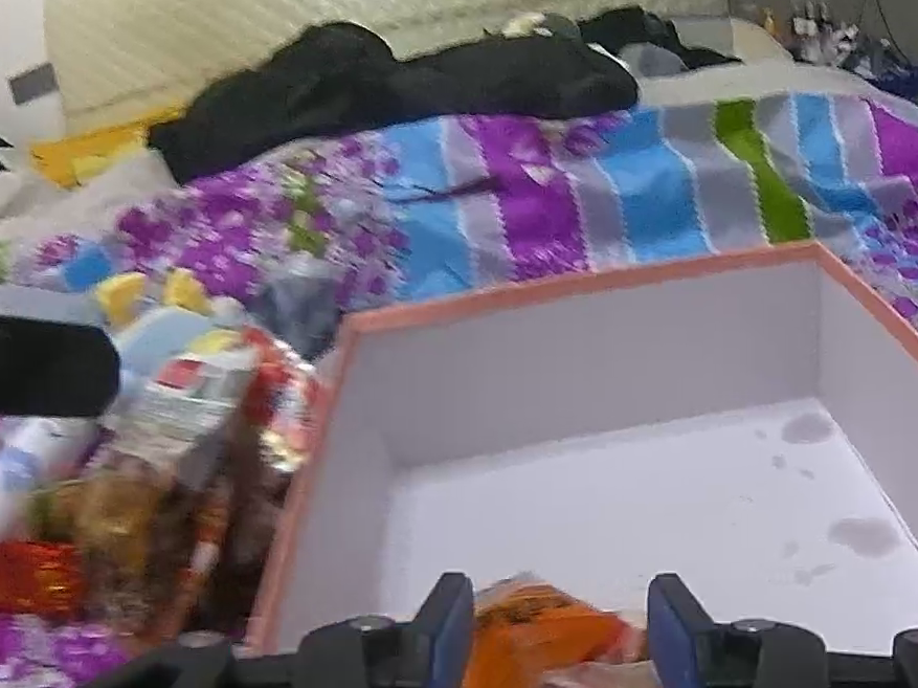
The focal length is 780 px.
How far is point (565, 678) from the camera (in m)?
0.32
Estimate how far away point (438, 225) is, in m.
0.73
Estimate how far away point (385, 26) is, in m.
1.77
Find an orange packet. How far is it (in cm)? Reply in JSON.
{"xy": [537, 649], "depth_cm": 33.3}
